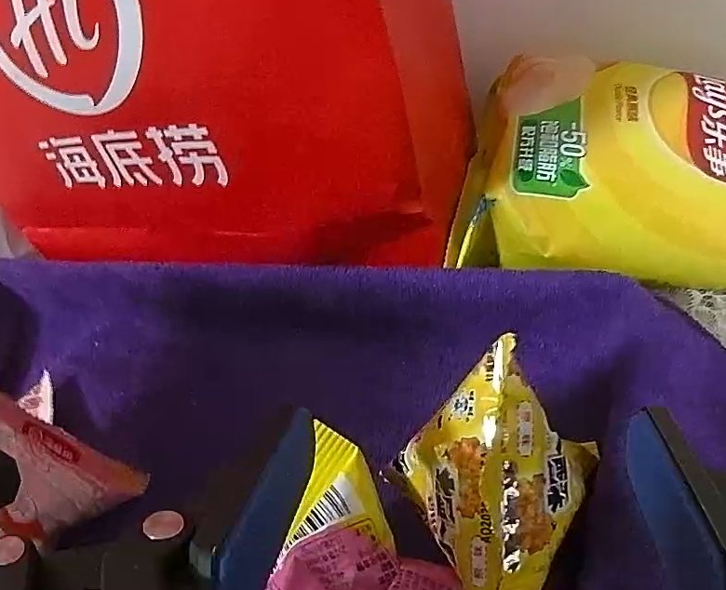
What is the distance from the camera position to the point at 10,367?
0.263 meters

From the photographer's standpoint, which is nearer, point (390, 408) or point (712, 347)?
point (712, 347)

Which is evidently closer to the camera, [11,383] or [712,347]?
[712,347]

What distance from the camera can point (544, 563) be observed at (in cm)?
11.8

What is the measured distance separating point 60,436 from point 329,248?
13.0 cm

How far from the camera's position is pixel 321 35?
0.136 meters

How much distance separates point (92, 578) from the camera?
0.241 feet

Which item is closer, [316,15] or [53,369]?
[316,15]

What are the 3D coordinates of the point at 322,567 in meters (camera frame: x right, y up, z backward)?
(-0.012, -0.065, -0.127)

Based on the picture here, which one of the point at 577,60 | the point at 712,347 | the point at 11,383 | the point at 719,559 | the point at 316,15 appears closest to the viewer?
the point at 719,559

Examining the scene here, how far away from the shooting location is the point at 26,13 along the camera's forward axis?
0.148 metres

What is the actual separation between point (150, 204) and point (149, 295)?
1.81 inches

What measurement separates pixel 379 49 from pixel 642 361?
0.120 meters

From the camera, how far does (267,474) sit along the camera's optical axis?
9.4 cm

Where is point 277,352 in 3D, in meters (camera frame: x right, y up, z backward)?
(-0.035, -0.023, -0.231)

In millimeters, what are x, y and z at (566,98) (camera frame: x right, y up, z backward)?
(81, 80, -212)

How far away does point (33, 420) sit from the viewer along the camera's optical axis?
19.5 centimetres

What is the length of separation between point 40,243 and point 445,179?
0.211 m

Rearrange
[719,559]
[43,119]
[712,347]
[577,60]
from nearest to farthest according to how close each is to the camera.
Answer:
[719,559] < [712,347] < [43,119] < [577,60]

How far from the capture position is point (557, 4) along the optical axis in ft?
0.773

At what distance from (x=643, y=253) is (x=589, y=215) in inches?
0.96

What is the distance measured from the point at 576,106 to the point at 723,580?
191 millimetres

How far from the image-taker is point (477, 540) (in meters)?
0.119
